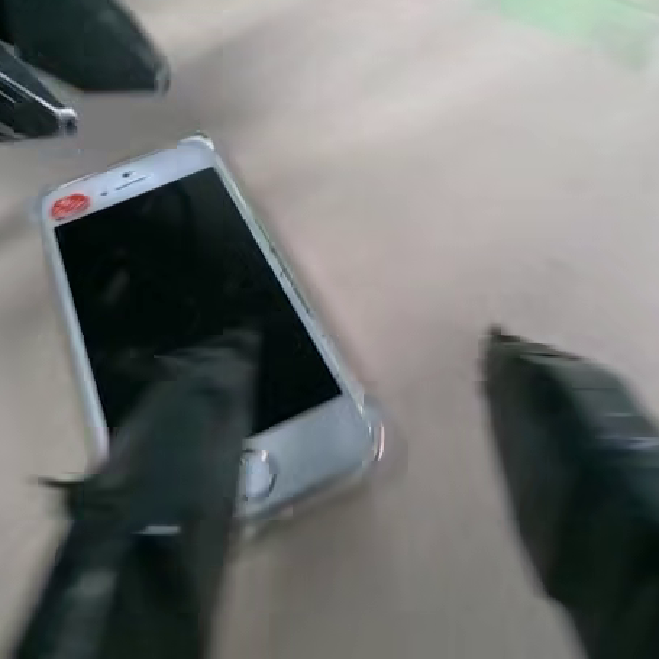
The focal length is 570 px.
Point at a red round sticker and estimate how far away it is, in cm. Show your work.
Position in the image: (73, 203)
Opposite edges: (50, 213), (89, 197)
Span in the image = √((89 - 50)² + (213 - 197)²) = 42 px
True span ≈ 1.2 cm
Depth = focal length · true span / span in the image = 570 · 1.2 / 42 = 16.3 cm
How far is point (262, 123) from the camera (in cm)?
18.4
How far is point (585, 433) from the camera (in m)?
0.065
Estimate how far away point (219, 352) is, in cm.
9.5
